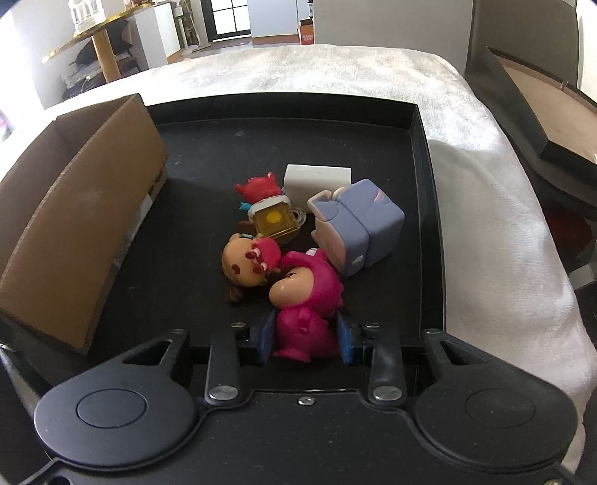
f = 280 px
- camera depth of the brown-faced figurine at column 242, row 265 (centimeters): 14.5
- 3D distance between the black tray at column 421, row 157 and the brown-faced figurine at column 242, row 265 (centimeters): 16.0
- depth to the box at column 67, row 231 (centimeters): 12.4
